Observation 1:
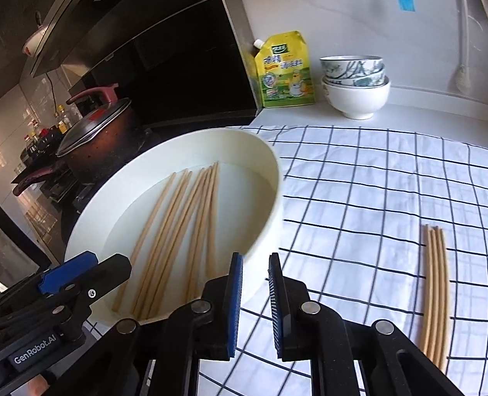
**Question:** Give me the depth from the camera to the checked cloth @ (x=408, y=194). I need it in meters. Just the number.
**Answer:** 0.248

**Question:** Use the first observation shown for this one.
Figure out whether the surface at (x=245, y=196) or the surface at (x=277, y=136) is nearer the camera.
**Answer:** surface at (x=245, y=196)

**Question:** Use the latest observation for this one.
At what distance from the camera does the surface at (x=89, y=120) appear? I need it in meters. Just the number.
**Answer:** 0.359

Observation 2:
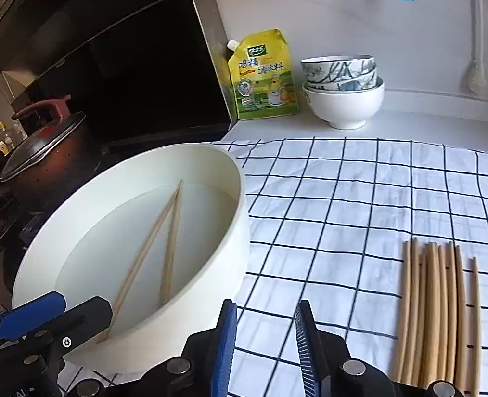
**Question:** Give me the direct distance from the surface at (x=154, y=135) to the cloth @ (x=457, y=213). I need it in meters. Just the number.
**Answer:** 0.633

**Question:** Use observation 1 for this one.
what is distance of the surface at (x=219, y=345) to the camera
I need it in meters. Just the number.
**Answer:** 0.064

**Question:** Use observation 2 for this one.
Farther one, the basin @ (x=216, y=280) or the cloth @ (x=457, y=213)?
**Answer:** cloth

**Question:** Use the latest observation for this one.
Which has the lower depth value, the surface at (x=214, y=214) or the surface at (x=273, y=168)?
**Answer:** surface at (x=214, y=214)

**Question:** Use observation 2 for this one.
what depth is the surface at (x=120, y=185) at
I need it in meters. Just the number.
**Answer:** 0.404

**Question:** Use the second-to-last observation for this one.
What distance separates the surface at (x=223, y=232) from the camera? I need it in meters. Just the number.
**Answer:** 0.263

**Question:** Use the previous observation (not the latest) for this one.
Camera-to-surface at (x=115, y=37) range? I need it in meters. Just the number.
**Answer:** 0.513

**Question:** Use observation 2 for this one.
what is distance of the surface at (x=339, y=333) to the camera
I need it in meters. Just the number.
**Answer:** 0.207

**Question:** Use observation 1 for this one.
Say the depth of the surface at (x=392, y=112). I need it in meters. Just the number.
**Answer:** 0.398

